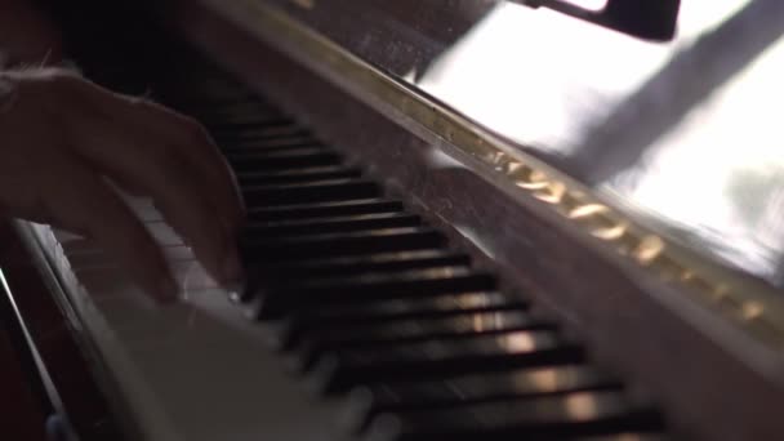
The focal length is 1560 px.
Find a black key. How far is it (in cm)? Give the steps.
Location: (471, 391)
Opposite edges: (350, 404), (618, 381)
Span in the image = sqrt((618 - 350)**2 + (404 - 381)**2) = 269 px
Physical span ~ 8.0 cm
Distance = focal length * physical span / span in the image = 1560 * 8.0 / 269 = 46.4 cm
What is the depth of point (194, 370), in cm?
48.9
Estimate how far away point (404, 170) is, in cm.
60.4
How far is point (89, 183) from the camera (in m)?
0.528
